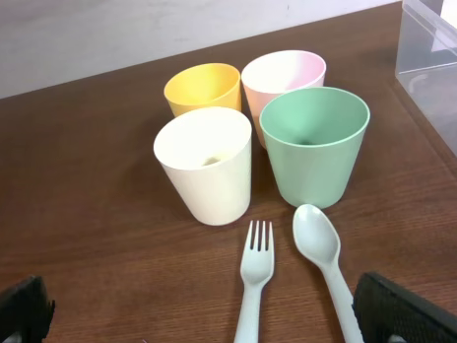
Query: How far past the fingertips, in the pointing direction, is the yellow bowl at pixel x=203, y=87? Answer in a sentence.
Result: For the fingertips to be even with the yellow bowl at pixel x=203, y=87, the arm must advance 28.5 cm.
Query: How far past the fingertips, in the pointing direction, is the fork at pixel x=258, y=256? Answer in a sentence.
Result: For the fingertips to be even with the fork at pixel x=258, y=256, the arm must advance 13.0 cm.
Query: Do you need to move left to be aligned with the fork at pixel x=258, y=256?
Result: no
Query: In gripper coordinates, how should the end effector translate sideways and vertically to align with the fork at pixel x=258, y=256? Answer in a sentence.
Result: In the gripper frame, pointing the fingers straight at the fork at pixel x=258, y=256 calls for a shift of 4.2 cm to the right and 9.5 cm down.
